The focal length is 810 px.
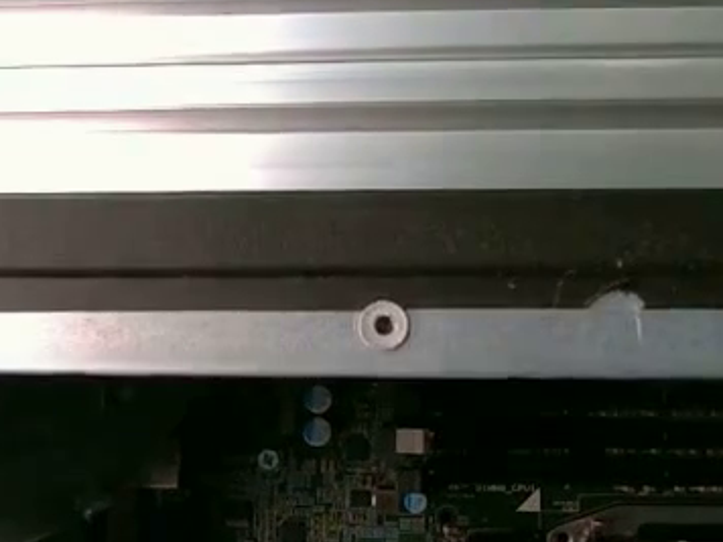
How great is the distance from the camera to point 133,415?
0.161 m

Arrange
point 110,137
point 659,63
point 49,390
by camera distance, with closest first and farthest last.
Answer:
point 49,390 → point 659,63 → point 110,137

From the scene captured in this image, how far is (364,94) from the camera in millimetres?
258

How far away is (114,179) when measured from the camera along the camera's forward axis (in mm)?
269

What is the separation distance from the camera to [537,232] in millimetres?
77

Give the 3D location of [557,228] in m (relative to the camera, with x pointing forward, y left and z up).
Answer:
(0.077, -0.019, 0.004)

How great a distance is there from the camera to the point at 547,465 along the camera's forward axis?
0.221 meters

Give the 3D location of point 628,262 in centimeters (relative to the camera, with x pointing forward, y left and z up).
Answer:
(7.6, -2.6, 0.1)

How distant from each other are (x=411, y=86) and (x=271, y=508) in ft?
0.441

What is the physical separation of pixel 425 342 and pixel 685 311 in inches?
1.01

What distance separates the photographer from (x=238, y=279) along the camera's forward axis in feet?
0.272

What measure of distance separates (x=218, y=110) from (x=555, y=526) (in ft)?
0.540

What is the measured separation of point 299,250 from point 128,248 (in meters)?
0.018

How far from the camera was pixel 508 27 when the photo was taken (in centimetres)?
25.2

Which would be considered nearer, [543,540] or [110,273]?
[110,273]

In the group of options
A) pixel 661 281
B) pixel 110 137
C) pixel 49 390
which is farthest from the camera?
pixel 110 137

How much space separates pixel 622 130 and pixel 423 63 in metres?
0.067

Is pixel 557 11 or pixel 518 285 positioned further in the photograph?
pixel 557 11

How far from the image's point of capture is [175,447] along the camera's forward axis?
0.212 metres

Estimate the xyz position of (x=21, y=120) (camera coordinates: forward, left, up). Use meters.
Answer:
(0.276, 0.113, 0.050)

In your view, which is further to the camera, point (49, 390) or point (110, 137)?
point (110, 137)

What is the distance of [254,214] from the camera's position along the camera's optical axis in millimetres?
82

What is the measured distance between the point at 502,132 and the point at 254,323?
184 mm
